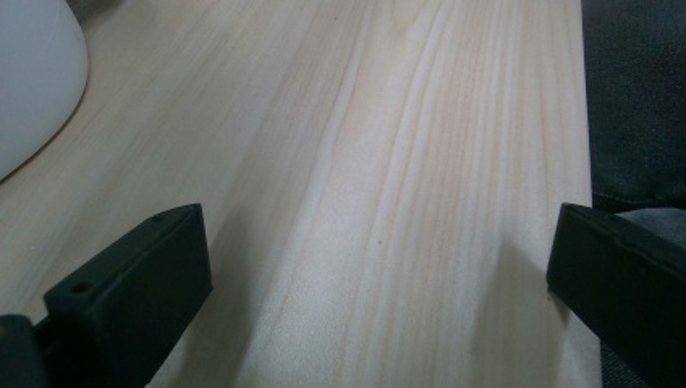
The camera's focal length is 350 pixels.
depth of point [571, 178] (cm): 11.2
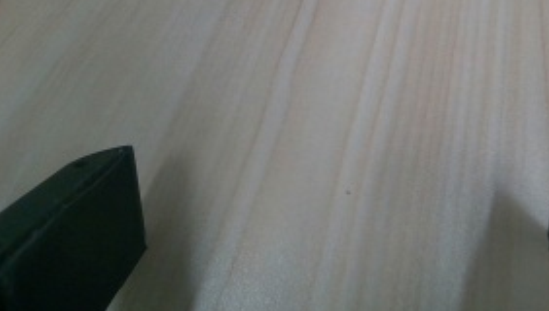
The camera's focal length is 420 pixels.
depth of point [452, 32] (cm): 12.0
